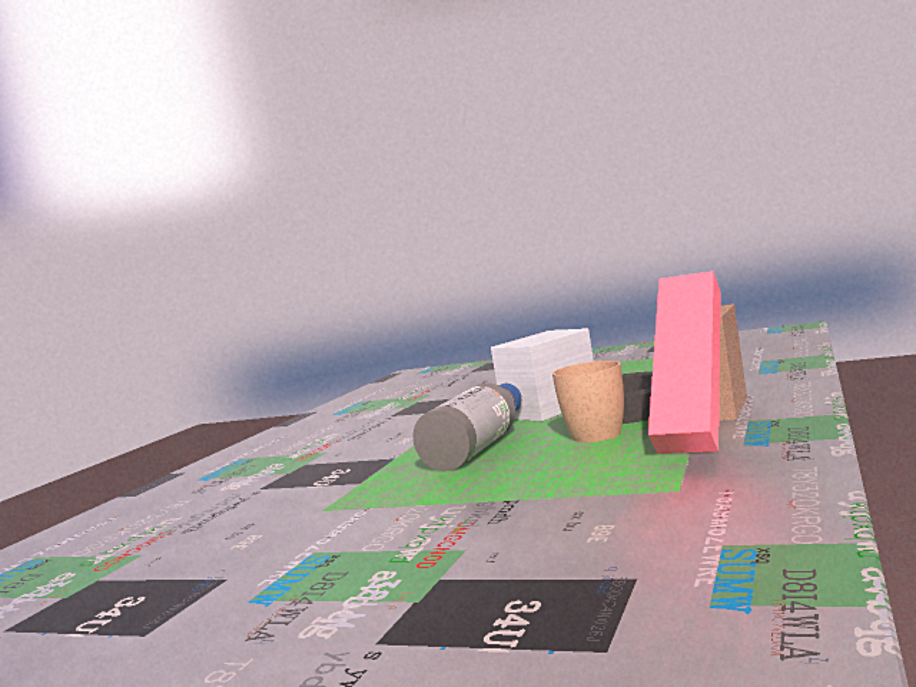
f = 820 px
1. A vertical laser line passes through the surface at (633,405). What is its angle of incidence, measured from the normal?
90 deg.
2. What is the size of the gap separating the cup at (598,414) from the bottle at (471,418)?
51 millimeters.
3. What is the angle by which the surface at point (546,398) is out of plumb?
1 deg.
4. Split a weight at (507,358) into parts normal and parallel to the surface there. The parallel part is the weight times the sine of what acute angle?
90 deg.
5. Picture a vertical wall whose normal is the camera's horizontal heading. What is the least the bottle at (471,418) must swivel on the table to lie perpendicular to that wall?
26 deg.
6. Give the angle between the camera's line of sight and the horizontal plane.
6 deg.
